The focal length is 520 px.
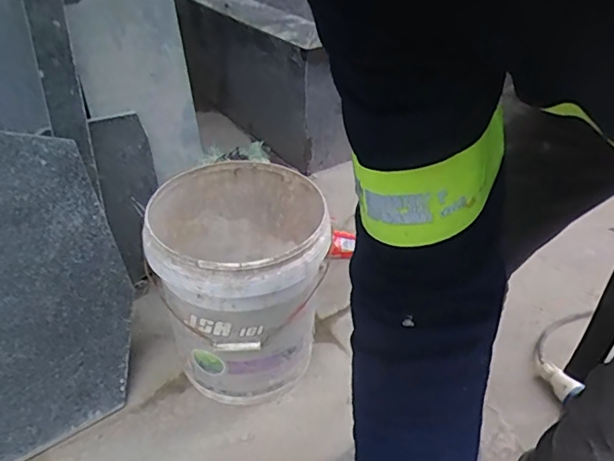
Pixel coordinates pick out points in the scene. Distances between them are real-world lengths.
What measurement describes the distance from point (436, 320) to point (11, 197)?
34.45 inches

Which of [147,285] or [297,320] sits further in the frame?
[147,285]

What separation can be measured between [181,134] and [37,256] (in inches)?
17.85

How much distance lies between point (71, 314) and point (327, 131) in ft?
3.26

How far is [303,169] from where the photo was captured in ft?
5.66

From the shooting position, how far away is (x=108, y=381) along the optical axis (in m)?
1.00

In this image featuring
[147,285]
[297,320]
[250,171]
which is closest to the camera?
[297,320]

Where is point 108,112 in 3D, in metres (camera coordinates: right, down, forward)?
(-0.433, -0.258, 1.144)

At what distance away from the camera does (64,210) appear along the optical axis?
3.226ft

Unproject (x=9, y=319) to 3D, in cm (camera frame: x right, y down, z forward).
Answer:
(-52.3, 15.6, 92.4)

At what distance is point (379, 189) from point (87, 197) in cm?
84.1

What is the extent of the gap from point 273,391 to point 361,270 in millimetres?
730

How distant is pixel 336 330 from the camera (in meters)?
1.20

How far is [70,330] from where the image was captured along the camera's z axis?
3.185 ft

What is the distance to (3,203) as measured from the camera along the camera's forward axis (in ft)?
3.09

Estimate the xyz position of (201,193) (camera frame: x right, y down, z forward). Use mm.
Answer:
(-207, -72, 1029)

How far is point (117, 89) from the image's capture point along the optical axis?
3.749ft

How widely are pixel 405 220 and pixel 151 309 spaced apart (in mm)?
1019

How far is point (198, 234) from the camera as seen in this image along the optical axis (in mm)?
1071

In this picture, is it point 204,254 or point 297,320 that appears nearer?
point 297,320

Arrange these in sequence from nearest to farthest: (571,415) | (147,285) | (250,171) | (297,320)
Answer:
(571,415), (297,320), (250,171), (147,285)

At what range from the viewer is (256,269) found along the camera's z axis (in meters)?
0.79
